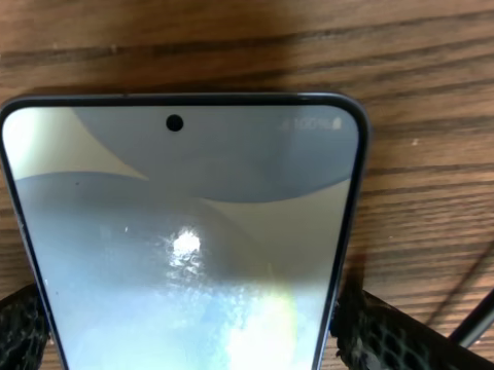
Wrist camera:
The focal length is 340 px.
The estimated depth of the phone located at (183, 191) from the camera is 0.08 meters.
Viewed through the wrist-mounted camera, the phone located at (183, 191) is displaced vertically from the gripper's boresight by 0.04 meters up.
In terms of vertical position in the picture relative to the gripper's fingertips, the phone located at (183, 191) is further up.
